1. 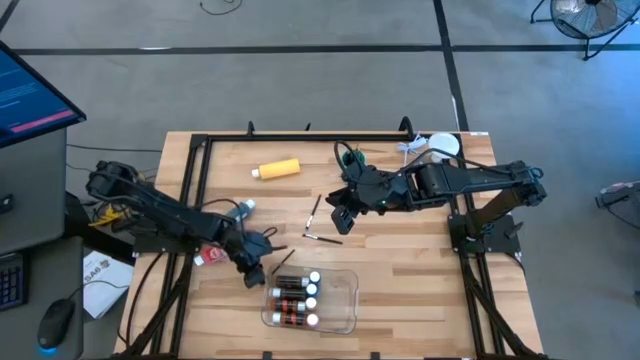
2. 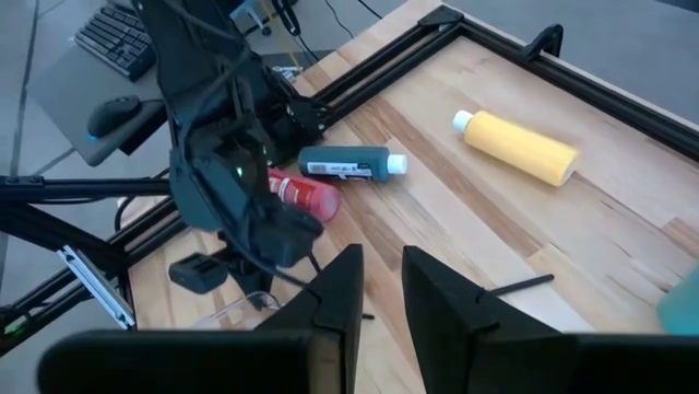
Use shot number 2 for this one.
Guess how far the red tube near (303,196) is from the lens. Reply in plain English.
I'd estimate 511mm.
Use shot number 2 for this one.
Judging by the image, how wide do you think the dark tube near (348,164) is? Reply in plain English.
It's about 47mm across.
